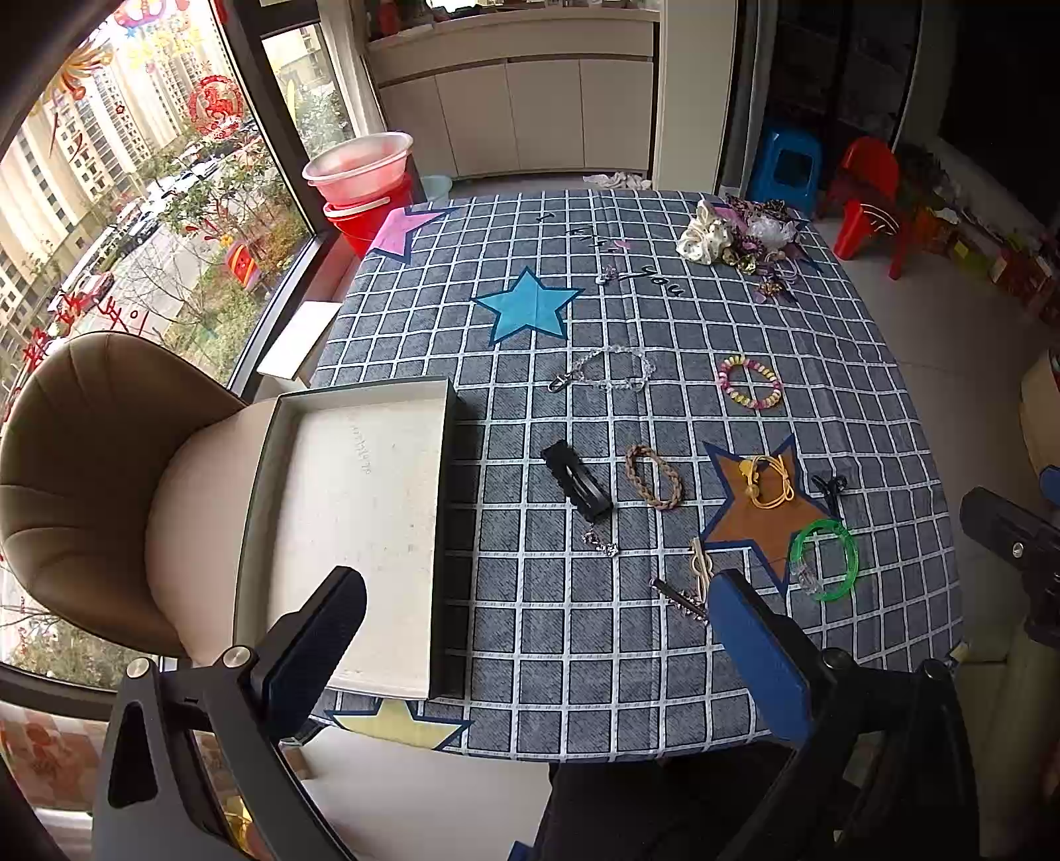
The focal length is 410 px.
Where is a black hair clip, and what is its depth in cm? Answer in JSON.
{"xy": [568, 470], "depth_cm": 36.5}
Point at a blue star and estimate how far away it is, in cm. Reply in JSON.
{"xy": [528, 306], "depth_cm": 46.6}
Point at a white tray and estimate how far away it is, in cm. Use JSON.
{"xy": [348, 482], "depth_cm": 37.8}
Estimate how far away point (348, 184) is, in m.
1.019
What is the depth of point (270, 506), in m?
0.368
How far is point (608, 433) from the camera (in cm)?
38.2
